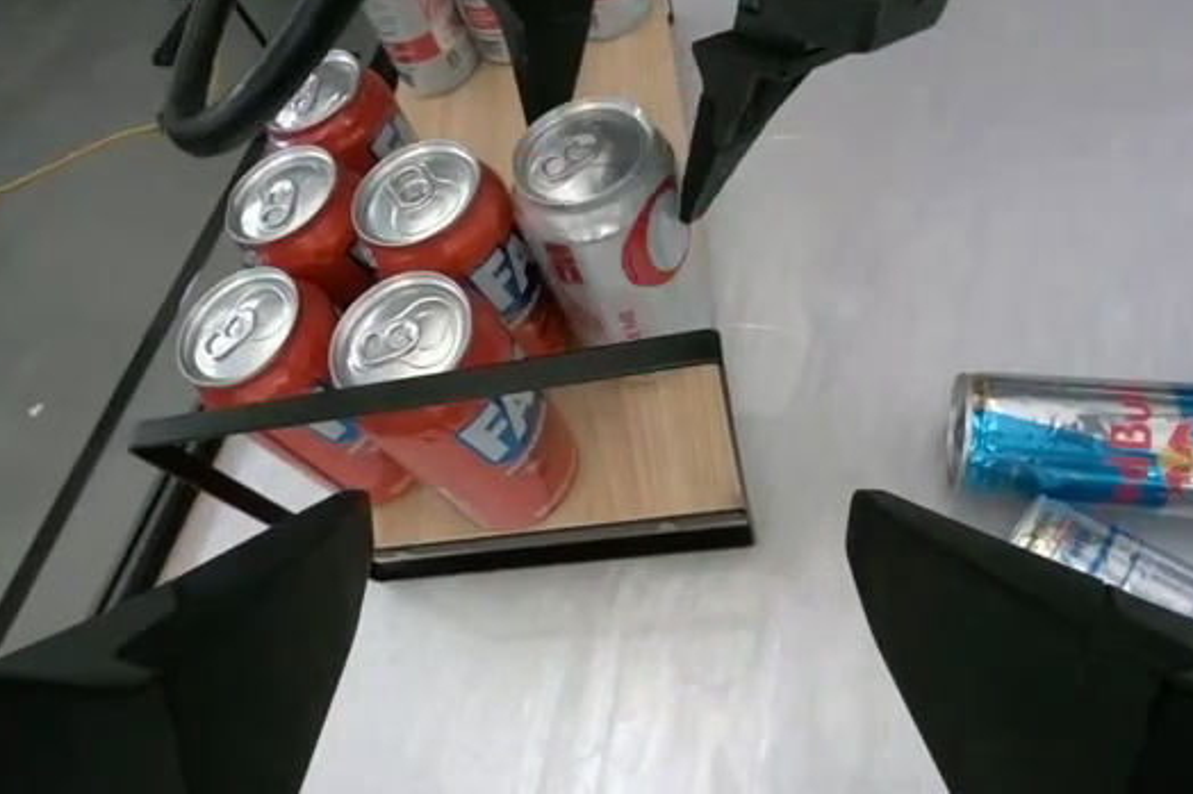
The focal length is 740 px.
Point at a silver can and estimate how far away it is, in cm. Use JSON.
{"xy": [408, 7], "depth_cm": 46.0}
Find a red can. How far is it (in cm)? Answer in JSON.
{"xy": [258, 328], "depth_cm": 27.7}
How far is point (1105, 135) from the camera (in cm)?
38.9
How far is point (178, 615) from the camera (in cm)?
6.7
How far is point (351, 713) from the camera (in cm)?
37.0
